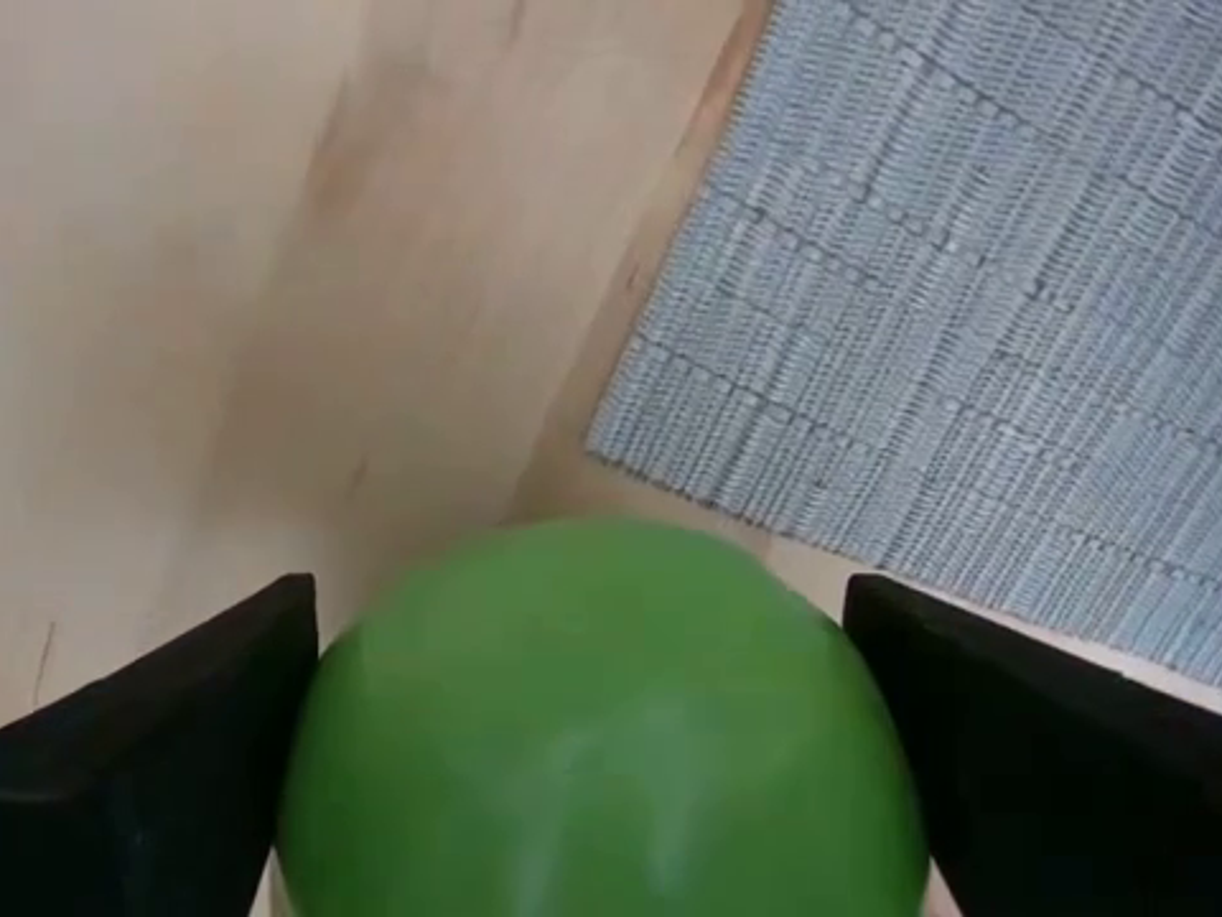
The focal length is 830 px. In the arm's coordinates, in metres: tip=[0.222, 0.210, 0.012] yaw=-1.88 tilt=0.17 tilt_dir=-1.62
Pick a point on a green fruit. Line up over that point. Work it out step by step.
Green fruit: pixel (596, 739)
Where the gripper would land: (596, 603)
Offset right in the picture: about -0.010 m
Offset up in the picture: about 0.006 m, ignoring height (the point only appears below the landing spot because of the viewpoint)
Picture right, in the arm's axes = (cos(yaw), sin(yaw)) = (cos(-1.88), sin(-1.88)) = (-0.304, -0.953)
Picture up, in the arm's axes = (-sin(yaw), cos(yaw)) = (0.953, -0.304)
Move = offset right * picture right + offset up * picture up = -0.010 * (-0.304, -0.953) + 0.006 * (0.953, -0.304) = (0.009, 0.008) m
New position = tip + move = (0.222, 0.210) + (0.009, 0.008) = (0.231, 0.218) m
Distance to move = sqrt(0.009^2 + 0.008^2) = 0.012 m
Lined up before moving (within 0.02 m)? 0.012 < 0.02, so yes
